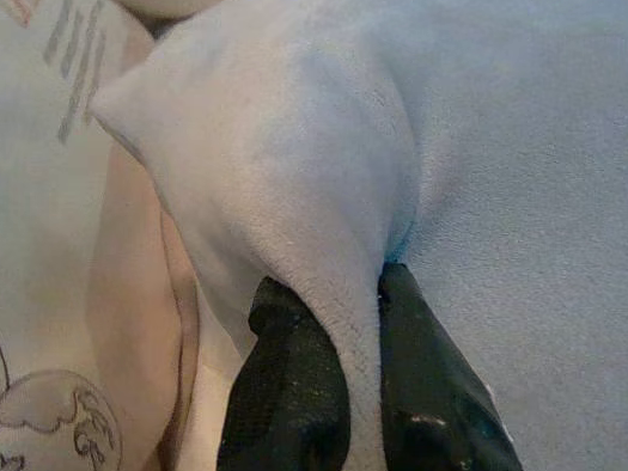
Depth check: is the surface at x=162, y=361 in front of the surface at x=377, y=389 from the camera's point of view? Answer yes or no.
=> No.
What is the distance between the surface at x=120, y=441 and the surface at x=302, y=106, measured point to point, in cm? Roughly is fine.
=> 22
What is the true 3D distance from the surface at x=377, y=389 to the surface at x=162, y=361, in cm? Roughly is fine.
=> 28
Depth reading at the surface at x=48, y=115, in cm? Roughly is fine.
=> 36
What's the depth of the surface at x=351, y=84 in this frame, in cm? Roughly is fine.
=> 10
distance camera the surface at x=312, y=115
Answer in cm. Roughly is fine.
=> 9
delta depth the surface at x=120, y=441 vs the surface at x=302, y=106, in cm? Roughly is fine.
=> 15
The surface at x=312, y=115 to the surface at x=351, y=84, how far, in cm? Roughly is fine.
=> 2
